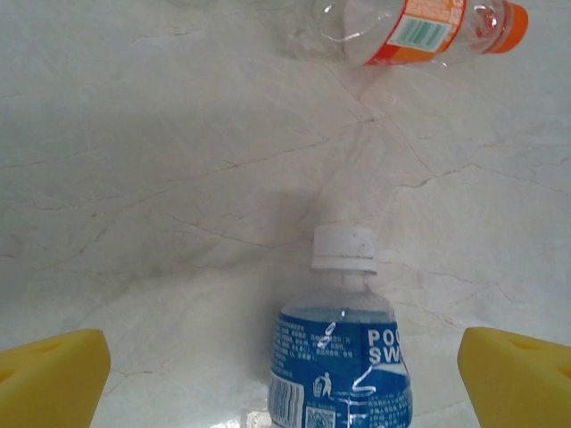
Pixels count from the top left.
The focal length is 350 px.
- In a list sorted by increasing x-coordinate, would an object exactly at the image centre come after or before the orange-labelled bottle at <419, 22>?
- Before
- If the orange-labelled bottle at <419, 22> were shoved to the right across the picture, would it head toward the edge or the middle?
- The edge
